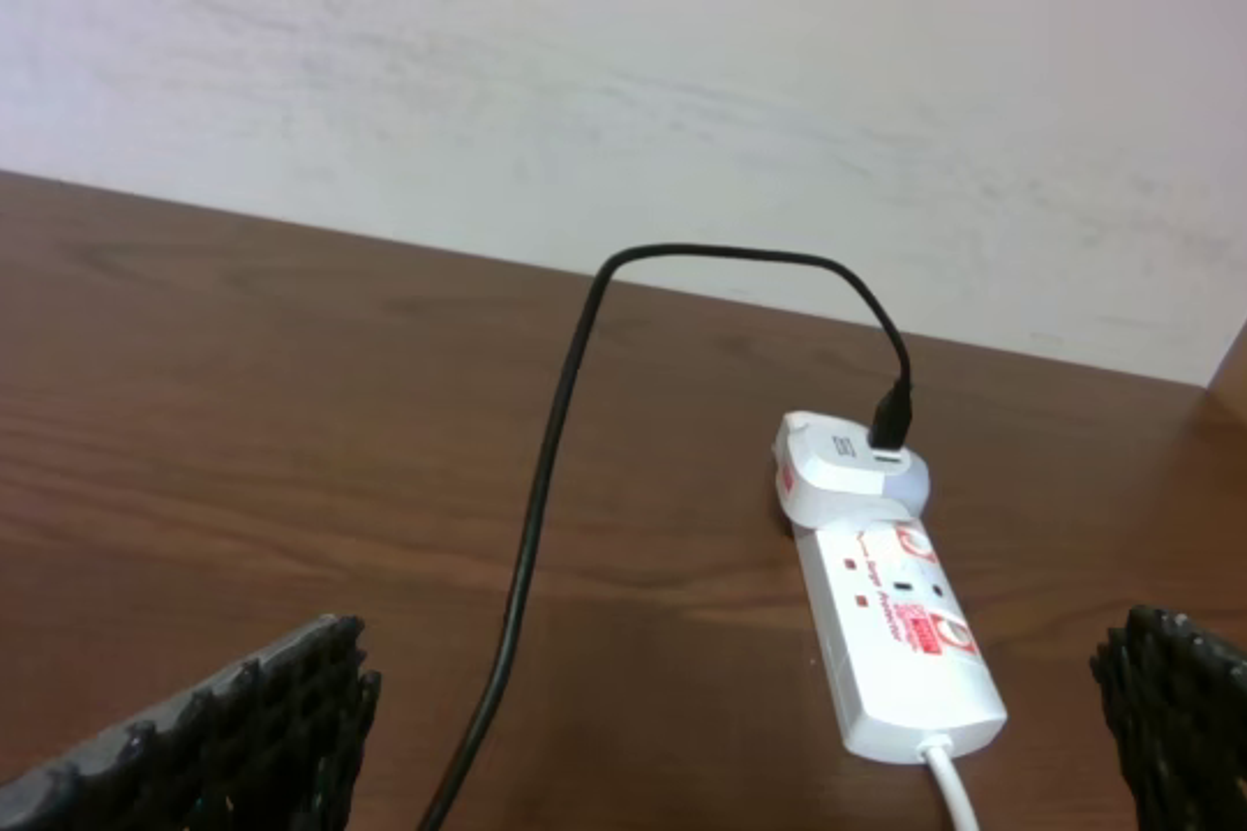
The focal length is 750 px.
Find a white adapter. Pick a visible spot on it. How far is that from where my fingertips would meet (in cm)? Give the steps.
Where the fingertips would meet: at (716, 687), depth ≈ 9.5 cm
White adapter: at (917, 702), depth ≈ 27.8 cm
Ahead = object depth - fingertip depth = 27.8 - 9.5 = 18.3 cm
Right of the fingertips ≈ 7.5 cm
Down from the fingertips ≈ 7.3 cm
Distance = √(ahead² + right² + down²) = √(18.3² + 7.5² + 7.3²) = 21.1 cm
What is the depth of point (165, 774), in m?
0.063
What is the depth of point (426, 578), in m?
0.310
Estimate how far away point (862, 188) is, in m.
0.586
